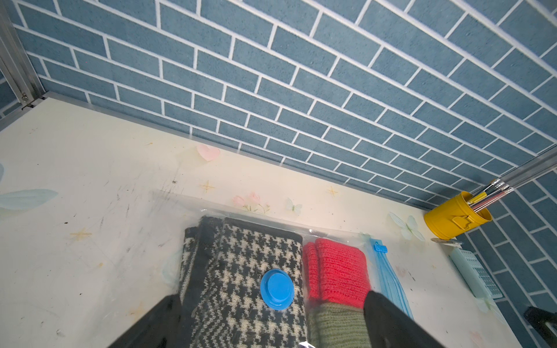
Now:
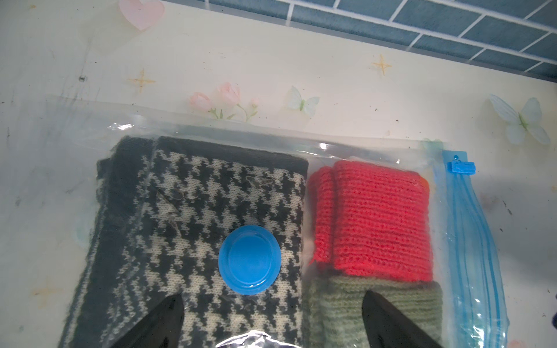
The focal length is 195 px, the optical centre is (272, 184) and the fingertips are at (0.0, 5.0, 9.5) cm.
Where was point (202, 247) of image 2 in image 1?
[250, 281]
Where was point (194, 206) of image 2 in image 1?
[245, 256]
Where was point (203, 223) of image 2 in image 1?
[250, 266]
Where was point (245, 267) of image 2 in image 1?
[277, 291]
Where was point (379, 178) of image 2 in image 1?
[339, 248]
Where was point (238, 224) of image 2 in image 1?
[269, 268]
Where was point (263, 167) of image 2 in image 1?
[281, 237]
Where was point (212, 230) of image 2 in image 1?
[255, 270]
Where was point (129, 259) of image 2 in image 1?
[208, 285]
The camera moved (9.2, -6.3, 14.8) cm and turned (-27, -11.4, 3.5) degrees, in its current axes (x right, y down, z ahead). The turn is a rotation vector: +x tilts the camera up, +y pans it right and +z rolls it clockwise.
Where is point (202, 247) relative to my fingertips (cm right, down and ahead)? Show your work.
Match in image 1: (250, 281)
Lens distortion: small
With the camera's turn undone = (250, 281) rotated by (27, 11.4, -3.5) degrees = (293, 182)
Disparity in x = 293 − 202 = 91 px
Pixels from centre = 293 − 272 = 21 px
Depth = (focal length × move right − pixels from centre × move ahead) ÷ disparity = (195 × 9.2 − 21 × 14.8) ÷ 91 = (1794 − 310.8) ÷ 91 = 1483.2 ÷ 91 = 16.3 cm
Right of the camera ≈ -5.8 cm
Down from the camera ≈ 4.9 cm
From the fingertips = (right, down, depth) − fingertips = (-5.8, 4.9, 16.3) − (0.0, 5.0, 9.5) = (-5.8, -0.1, 6.8) cm
If I closed now, would that point be between the fingertips? no
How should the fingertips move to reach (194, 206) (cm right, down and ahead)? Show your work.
Match in image 1: (245, 256)
Lens distortion: small
With the camera's turn undone = (245, 256) rotated by (27, 11.4, -3.5) degrees = (287, 161)
Disparity in x = 287 − 194 = 93 px
Pixels from centre = 287 − 272 = 15 px
Depth = (focal length × move right − pixels from centre × move ahead) ÷ disparity = (195 × 9.2 − 15 × 14.8) ÷ 93 = (1794 − 222) ÷ 93 = 1572 ÷ 93 = 16.9 cm
Right of the camera = (x − centre x) × depth ÷ focal length = (194 − 272) × 16.9 ÷ 195 = -6.8 cm
Down from the camera = (y − centre y) × depth ÷ focal length = (206 − 184) × 16.9 ÷ 195 = 1.9 cm
From the fingertips = (right, down, depth) − fingertips = (-6.8, 1.9, 16.9) − (0.0, 5.0, 9.5) = (-6.8, -3.1, 7.4) cm
If I closed now, would that point be between the fingertips? no
